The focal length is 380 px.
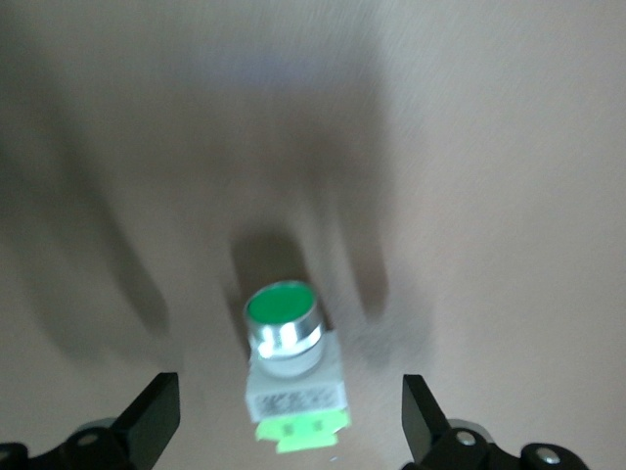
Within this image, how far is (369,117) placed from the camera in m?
0.128

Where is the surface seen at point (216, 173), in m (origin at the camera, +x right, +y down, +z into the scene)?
(-0.035, -0.023, 0.134)

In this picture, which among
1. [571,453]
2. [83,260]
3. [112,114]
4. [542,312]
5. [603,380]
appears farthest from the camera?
[603,380]

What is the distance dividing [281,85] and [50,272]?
0.377 ft

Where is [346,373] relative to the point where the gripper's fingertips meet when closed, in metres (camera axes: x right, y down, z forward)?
(0.025, 0.001, 0.016)

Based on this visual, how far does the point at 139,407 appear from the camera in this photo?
0.397 feet

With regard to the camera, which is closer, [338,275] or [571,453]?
[571,453]

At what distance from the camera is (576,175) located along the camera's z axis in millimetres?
142

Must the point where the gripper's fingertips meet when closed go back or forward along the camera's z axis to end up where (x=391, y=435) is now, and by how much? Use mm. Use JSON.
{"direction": "forward", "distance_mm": 38}

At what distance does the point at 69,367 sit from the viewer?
6.66 inches

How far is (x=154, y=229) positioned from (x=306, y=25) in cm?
8.9

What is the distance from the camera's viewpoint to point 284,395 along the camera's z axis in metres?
0.138

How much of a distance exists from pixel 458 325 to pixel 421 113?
3.81 inches

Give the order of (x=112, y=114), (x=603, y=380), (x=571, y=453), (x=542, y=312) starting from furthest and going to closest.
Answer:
(x=603, y=380) > (x=542, y=312) > (x=112, y=114) > (x=571, y=453)

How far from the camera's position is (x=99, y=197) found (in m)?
0.135

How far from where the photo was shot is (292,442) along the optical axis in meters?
0.148

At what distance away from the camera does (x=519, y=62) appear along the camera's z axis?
0.123 meters

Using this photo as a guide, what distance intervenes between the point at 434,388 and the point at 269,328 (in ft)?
0.337

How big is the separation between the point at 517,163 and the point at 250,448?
189mm

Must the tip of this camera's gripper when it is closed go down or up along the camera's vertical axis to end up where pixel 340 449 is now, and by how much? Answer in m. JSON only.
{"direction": "down", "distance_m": 0.053}

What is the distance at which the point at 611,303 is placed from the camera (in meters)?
0.169

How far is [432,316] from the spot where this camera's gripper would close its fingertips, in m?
0.068

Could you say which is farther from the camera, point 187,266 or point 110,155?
point 187,266

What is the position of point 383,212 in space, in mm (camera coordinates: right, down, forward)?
(26, -10, 144)

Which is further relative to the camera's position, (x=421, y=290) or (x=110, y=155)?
(x=421, y=290)

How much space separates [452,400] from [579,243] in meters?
0.097

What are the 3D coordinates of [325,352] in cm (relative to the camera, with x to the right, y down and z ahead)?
(0.4, 4.6, 15.4)
